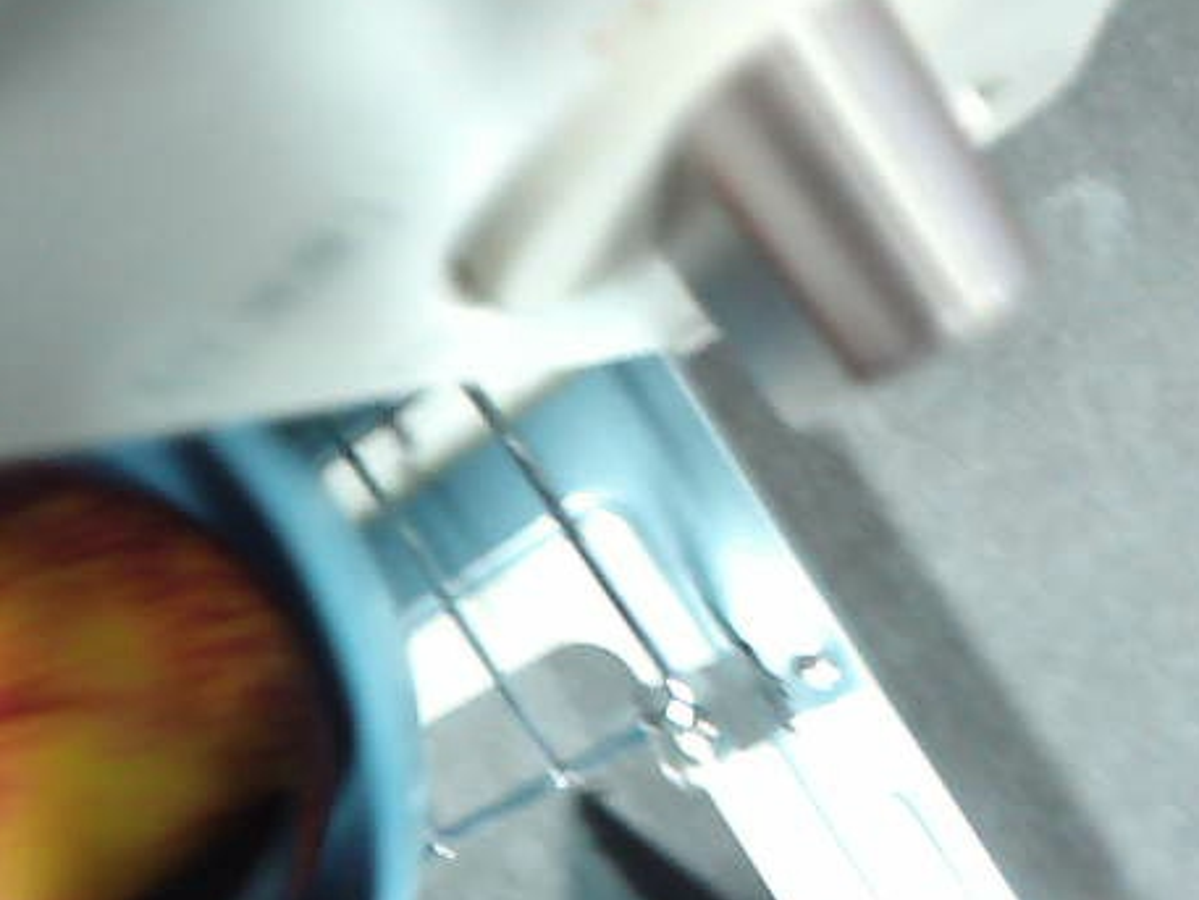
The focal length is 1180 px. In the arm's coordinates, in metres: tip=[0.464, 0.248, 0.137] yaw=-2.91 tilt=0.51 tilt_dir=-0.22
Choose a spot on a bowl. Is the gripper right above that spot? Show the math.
Bowl: at (365, 756)
Going straight down, the gripper lands at: (437, 820)
Offset right in the image ≈ -0.004 m
Offset up in the image ≈ 0.010 m
Image right, in the arm's axes = (cos(yaw), sin(yaw)) = (cos(-2.91), sin(-2.91)) = (-0.973, -0.230)
Image up, in the arm's axes = (-sin(yaw), cos(yaw)) = (0.230, -0.973)
Move = offset right * image right + offset up * image up = -0.004 * (-0.973, -0.230) + 0.010 * (0.230, -0.973) = (0.006, -0.009) m
New position = tip + move = (0.464, 0.248) + (0.006, -0.009) = (0.470, 0.239) m
Length of the move = sqrt(0.006^2 + (-0.009)^2) = 0.011 m
Lined up (within 0.02 m)? 0.011 < 0.02, so yes
